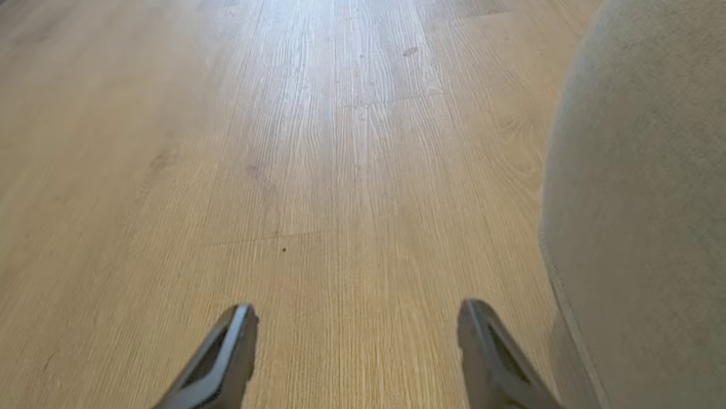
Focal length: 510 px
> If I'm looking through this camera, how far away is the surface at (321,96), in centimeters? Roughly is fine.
93 centimeters.
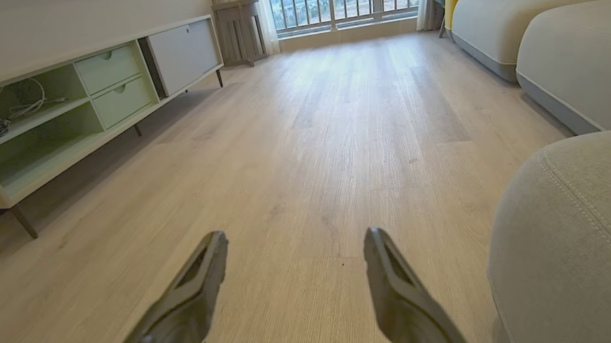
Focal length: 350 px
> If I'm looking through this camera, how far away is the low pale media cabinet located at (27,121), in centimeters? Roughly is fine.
118 centimeters.
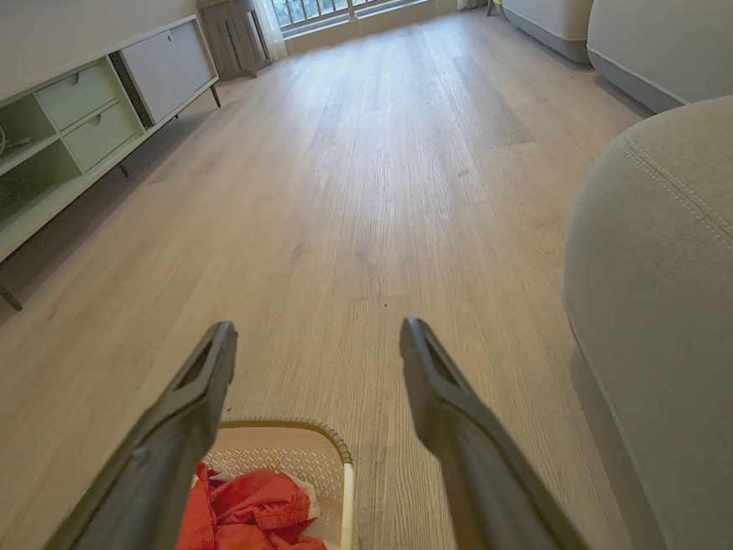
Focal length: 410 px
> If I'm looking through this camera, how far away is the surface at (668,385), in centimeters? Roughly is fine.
35 centimeters.
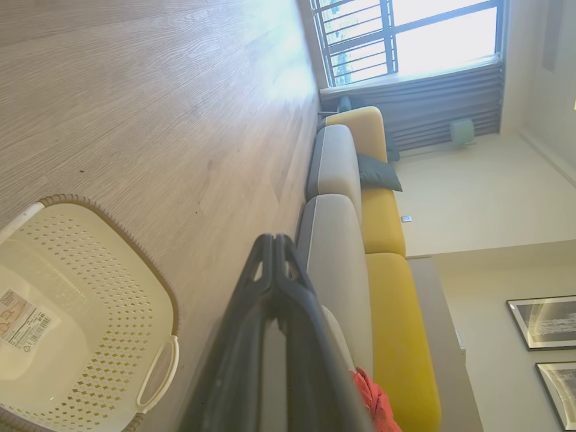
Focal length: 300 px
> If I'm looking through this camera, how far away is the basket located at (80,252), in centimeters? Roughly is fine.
42 centimeters.
